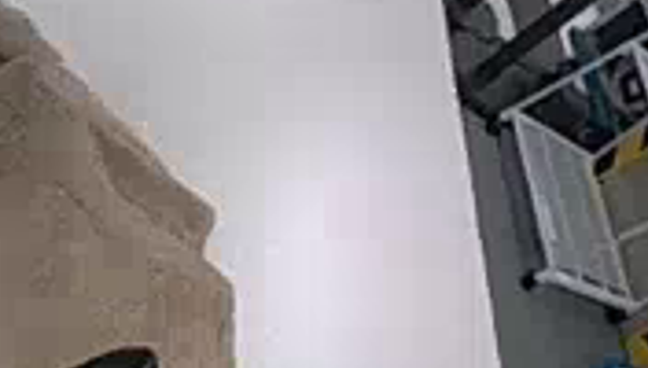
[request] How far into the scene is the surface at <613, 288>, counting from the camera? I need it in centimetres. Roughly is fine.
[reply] Roughly 216 centimetres from the viewpoint.
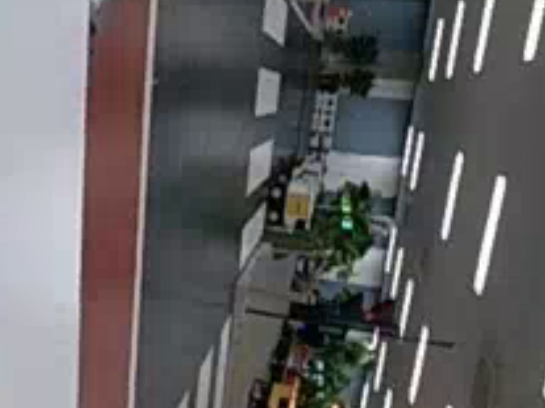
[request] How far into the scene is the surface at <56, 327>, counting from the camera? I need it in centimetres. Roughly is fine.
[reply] Roughly 53 centimetres from the viewpoint.
